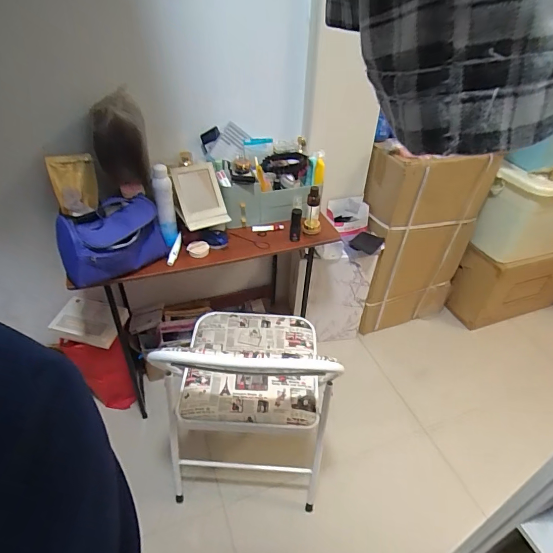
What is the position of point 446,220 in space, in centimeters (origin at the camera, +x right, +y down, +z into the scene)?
(67.1, -22.0, 154.4)

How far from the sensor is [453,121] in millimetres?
79

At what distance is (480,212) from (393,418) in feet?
2.97

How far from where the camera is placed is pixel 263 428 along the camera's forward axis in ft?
3.40

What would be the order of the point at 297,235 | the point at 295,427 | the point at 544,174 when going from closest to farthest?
1. the point at 295,427
2. the point at 297,235
3. the point at 544,174

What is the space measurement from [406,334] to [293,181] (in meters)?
1.01

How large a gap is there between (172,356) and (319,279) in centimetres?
84.0

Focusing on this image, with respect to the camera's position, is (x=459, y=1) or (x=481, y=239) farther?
(x=481, y=239)

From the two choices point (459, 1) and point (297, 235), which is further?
point (297, 235)

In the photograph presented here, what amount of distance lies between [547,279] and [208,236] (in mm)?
1624

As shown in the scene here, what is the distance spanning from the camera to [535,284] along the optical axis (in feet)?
5.93

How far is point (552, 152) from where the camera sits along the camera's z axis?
1.51 meters

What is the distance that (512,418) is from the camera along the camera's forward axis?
144.9cm

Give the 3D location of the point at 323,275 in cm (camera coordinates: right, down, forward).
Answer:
(18.0, -0.5, 150.4)

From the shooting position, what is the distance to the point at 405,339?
1784 mm

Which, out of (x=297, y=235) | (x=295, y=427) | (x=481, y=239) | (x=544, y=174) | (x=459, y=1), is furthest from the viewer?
(x=481, y=239)

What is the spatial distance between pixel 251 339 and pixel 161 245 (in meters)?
0.40

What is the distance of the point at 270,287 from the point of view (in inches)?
65.00

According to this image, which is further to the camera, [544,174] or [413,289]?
[413,289]

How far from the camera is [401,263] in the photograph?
5.330ft

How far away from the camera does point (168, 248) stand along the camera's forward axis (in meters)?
1.05

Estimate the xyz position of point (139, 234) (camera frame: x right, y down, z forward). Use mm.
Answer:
(-330, -102, 942)

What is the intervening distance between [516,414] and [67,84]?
74.63 inches
